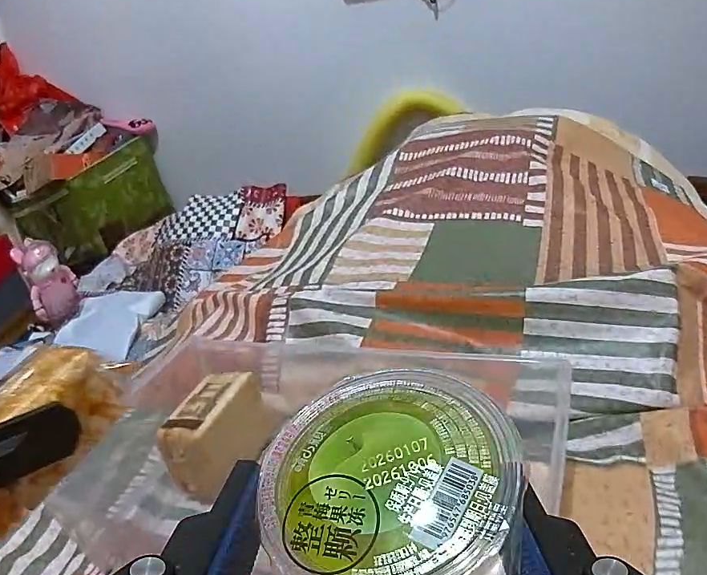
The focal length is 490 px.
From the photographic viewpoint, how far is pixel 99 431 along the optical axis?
5.88 inches

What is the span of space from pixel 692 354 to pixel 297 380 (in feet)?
1.01

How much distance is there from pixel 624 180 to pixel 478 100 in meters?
0.96

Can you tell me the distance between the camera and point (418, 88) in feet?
4.70

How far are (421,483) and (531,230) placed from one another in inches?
16.31

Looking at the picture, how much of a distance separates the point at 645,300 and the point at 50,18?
2.22 meters

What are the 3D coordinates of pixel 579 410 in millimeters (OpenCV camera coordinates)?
(150, 78, 297)

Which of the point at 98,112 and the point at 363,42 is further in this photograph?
the point at 98,112

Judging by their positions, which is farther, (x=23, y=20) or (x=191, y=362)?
(x=23, y=20)

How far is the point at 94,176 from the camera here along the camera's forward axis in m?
1.46

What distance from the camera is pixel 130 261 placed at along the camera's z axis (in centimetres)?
115.0

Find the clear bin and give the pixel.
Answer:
[305, 367]

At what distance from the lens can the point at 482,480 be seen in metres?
0.09

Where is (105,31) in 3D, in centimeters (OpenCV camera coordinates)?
(-93.8, -100.5, 154.0)

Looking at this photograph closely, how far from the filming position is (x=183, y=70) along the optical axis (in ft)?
5.17

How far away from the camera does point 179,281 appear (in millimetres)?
1018

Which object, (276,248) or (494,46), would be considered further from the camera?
(494,46)

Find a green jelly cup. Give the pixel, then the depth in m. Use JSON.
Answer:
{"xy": [392, 487], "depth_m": 0.092}

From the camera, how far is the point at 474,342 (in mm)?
362
